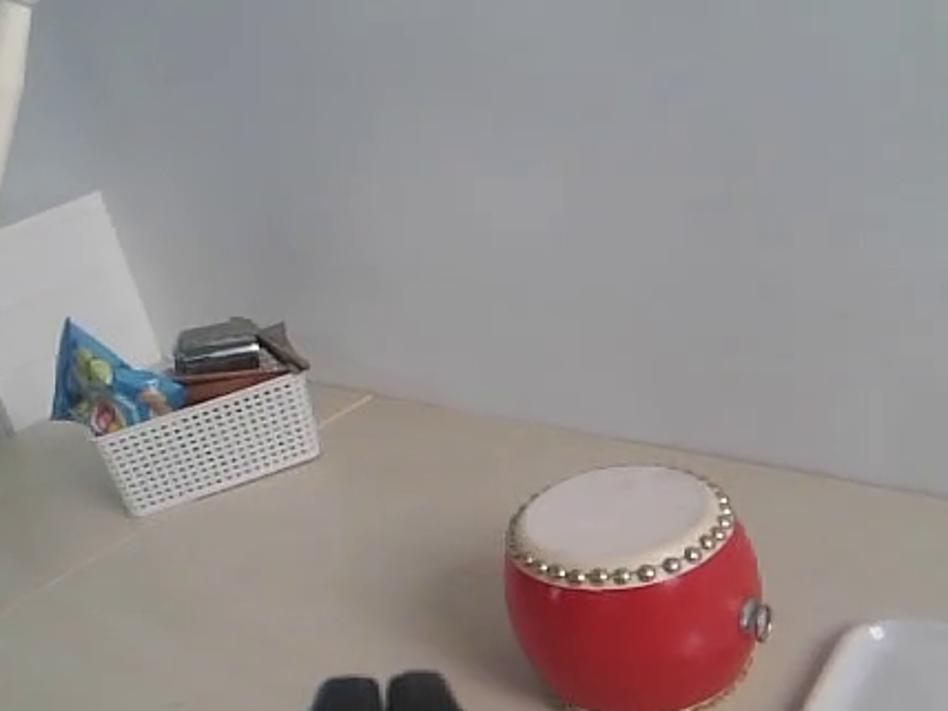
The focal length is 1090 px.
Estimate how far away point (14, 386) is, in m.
1.46
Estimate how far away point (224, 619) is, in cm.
84.8
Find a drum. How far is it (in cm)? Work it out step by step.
Position in the image: (641, 616)
Edges: (516, 634), (753, 554)
Size in the image = √((753 - 516)² + (634 - 554)²) = 250 px
True size ≈ 13.7 cm
Depth = focal length × true size / size in the image = 1090 × 13.7 / 250 = 59.7 cm
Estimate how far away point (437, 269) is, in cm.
101.7
